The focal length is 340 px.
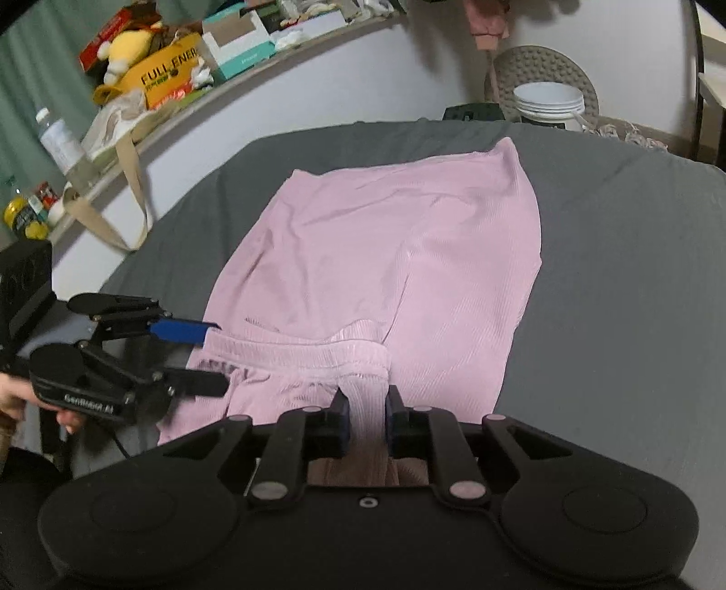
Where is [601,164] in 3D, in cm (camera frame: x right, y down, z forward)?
(21.4, -13.9, 23.5)

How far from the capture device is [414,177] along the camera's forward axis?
1.000 feet

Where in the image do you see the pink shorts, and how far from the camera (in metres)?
(399, 254), 0.239 metres

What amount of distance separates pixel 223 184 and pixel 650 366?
24.16 inches

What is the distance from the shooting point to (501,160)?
0.884 ft

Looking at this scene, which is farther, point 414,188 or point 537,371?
point 414,188

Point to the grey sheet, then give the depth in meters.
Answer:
(635,272), 0.169 meters

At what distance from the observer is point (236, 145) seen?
0.639m

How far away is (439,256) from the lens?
0.222m

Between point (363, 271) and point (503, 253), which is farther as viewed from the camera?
point (363, 271)

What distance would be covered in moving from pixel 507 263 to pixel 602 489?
0.175 metres

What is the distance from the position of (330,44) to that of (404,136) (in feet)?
2.067

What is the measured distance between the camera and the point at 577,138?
0.267 meters

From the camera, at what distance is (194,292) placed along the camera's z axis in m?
0.332

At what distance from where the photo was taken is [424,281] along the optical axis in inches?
8.44

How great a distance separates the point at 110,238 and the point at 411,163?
1.775ft

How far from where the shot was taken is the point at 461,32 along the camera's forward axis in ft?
3.338

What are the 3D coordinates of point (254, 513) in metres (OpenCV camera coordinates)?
(-0.020, 0.034, 0.048)
